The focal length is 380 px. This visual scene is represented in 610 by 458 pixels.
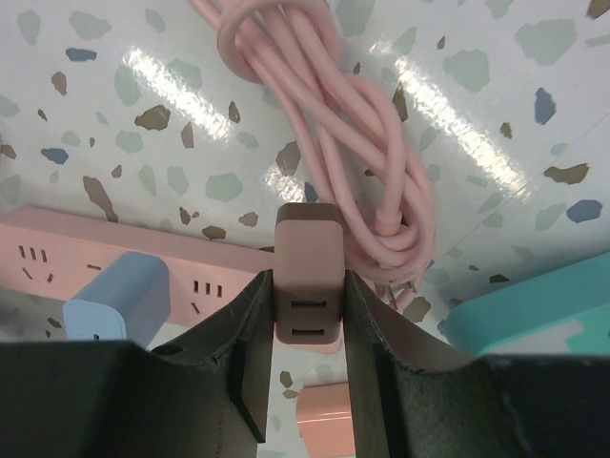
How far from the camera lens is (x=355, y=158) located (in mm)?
188

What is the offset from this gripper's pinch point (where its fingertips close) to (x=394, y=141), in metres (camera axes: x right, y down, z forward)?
(0.035, -0.056, 0.006)

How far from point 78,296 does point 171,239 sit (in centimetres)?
5.7

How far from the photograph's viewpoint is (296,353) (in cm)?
23.8

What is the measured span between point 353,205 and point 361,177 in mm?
33

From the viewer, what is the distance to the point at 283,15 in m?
0.14

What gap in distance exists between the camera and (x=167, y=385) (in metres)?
0.04

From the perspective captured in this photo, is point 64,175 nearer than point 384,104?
No

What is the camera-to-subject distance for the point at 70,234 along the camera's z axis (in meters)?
0.19

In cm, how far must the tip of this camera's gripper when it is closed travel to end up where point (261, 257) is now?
6.0

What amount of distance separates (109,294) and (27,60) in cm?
13.3

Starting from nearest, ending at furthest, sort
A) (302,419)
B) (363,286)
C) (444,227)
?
(363,286) → (444,227) → (302,419)

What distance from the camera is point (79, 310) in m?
0.16

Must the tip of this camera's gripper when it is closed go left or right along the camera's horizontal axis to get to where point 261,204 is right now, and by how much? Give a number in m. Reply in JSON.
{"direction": "left", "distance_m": 0.026}

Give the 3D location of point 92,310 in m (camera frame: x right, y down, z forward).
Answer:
(-0.092, 0.032, 0.156)

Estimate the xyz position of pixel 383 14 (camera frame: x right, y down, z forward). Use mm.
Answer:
(31, -97, 164)

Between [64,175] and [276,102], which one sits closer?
[276,102]

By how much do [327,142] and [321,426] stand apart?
0.541 ft

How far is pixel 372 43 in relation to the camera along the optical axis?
16.9 cm

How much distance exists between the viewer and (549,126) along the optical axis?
0.17 meters

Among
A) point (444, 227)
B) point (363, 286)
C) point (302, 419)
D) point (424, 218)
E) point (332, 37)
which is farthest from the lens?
point (302, 419)

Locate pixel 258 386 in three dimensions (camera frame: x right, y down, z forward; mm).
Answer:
(-13, 38, 93)

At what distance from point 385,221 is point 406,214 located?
12mm

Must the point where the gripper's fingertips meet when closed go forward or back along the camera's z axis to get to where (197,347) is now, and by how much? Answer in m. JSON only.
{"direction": "back", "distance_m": 0.075}

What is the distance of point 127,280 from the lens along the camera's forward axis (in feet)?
0.57

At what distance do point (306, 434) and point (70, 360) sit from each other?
22.1 centimetres
